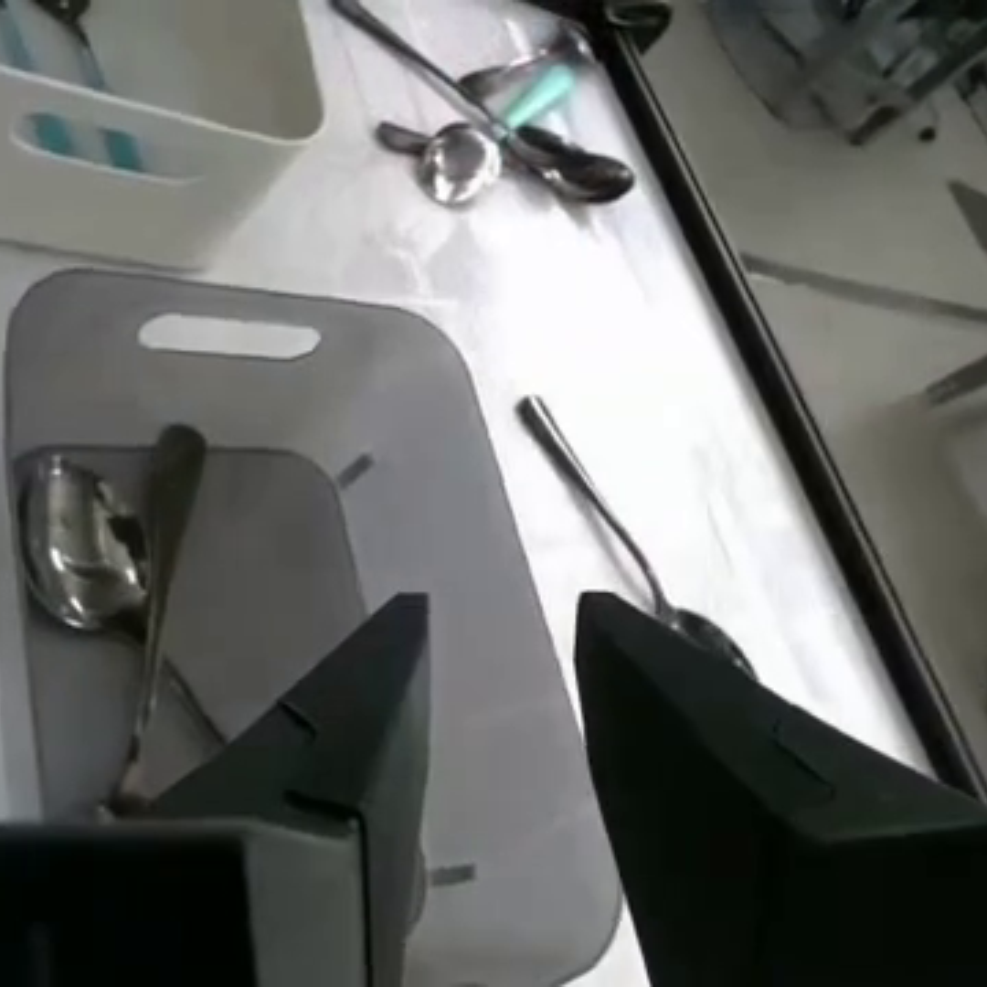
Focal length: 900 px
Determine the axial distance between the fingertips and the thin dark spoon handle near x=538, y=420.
31.4 centimeters

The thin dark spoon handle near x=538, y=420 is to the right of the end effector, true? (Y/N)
Y

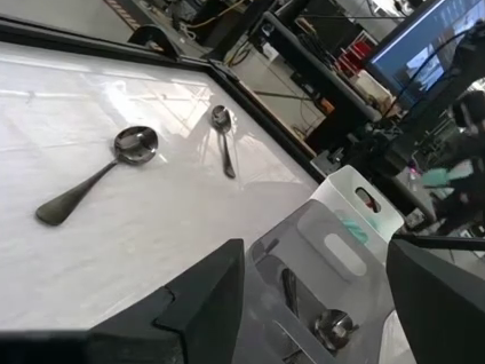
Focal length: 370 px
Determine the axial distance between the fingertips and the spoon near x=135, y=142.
26.2 centimeters

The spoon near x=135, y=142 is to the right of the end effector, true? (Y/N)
N

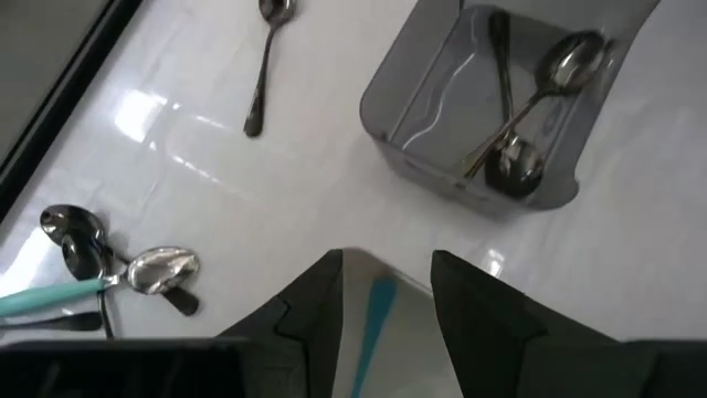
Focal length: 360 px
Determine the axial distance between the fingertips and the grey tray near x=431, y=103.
22.0 centimeters

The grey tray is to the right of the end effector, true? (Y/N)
Y

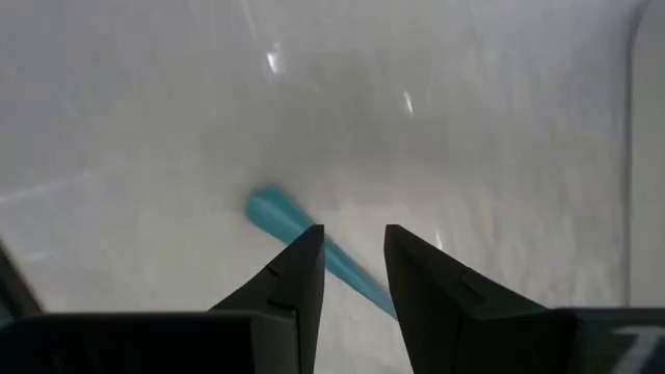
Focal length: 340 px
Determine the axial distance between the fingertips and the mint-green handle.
4.1 centimeters

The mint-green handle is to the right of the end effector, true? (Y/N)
N

